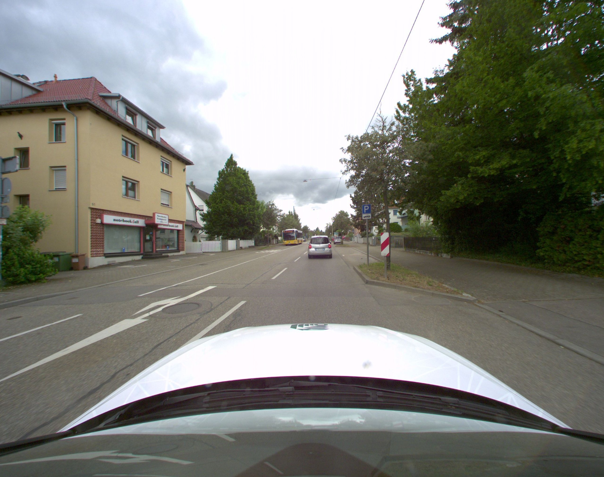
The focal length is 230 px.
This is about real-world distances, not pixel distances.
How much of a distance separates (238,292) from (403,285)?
462 cm

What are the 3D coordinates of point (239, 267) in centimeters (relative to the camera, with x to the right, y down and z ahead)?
(-328, 151, 1217)

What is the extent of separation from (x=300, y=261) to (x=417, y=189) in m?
7.26

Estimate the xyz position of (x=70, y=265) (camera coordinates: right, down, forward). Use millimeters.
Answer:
(-12914, 1485, 12988)

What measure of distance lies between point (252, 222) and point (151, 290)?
22839 millimetres

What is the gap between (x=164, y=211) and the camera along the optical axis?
64.3 feet

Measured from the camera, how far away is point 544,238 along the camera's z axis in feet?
23.5

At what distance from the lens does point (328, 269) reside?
10317 millimetres

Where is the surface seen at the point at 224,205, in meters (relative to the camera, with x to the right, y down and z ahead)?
(-9.43, -3.97, 27.85)

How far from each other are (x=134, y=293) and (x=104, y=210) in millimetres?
11039

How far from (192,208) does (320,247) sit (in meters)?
27.3

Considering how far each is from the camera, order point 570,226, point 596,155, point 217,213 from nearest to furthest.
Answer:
point 596,155, point 570,226, point 217,213

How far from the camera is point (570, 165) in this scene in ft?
17.6

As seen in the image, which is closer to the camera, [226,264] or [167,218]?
[226,264]

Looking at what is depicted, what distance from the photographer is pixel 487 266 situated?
873 cm

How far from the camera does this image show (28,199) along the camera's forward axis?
15.0 m

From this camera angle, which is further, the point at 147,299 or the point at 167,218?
the point at 167,218

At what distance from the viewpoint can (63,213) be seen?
13569 mm

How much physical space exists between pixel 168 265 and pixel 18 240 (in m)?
6.33

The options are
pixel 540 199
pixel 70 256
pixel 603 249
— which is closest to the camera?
pixel 603 249

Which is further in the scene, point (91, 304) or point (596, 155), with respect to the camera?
point (91, 304)

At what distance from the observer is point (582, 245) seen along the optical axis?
6168mm

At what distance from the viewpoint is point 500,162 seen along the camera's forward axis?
626 centimetres
